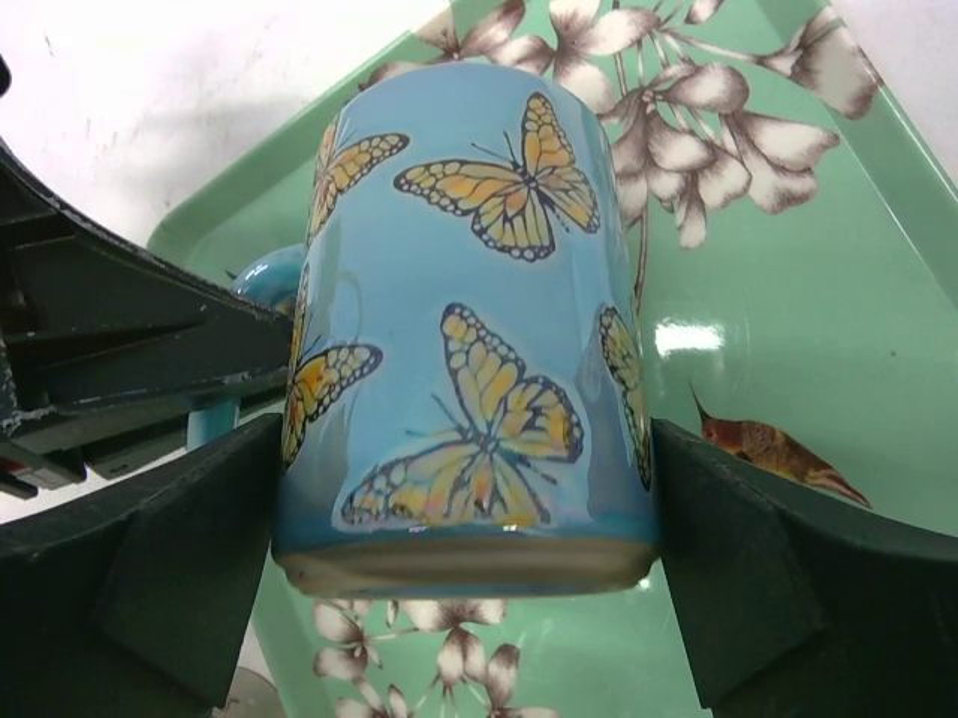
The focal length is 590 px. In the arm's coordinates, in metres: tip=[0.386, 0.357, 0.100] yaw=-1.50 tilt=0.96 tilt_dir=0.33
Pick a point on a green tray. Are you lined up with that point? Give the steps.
Green tray: pixel (806, 320)
Spot straight below the gripper: (464, 431)
Offset right in the picture ≈ 0.093 m
Offset up in the picture ≈ 0.036 m
Picture right, in the arm's axes = (cos(yaw), sin(yaw)) = (cos(-1.50), sin(-1.50)) = (0.071, -0.997)
Picture up, in the arm's axes = (-sin(yaw), cos(yaw)) = (0.997, 0.071)
Move = offset right × picture right + offset up × picture up = 0.093 × (0.071, -0.997) + 0.036 × (0.997, 0.071) = (0.042, -0.090) m
Goal = tip + move = (0.386, 0.357) + (0.042, -0.090) = (0.428, 0.267) m
Distance to move = √(0.042² + (-0.090)²) = 0.099 m
Lined up (within 0.02 m)? 0.099 ≥ 0.02, so no
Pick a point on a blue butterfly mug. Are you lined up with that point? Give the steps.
Blue butterfly mug: pixel (467, 455)
Spot straight below the gripper: (464, 431)
Offset right in the picture ≈ 0.019 m
Offset up in the picture ≈ 0.001 m
Picture right, in the arm's axes = (cos(yaw), sin(yaw)) = (cos(-1.50), sin(-1.50)) = (0.071, -0.997)
Picture up, in the arm's axes = (-sin(yaw), cos(yaw)) = (0.997, 0.071)
Move = offset right × picture right + offset up × picture up = 0.019 × (0.071, -0.997) + 0.001 × (0.997, 0.071) = (0.002, -0.019) m
Goal = tip + move = (0.386, 0.357) + (0.002, -0.019) = (0.388, 0.338) m
Distance to move = √(0.002² + (-0.019)²) = 0.019 m
Lined up (within 0.02 m)? 0.019 < 0.02, so yes
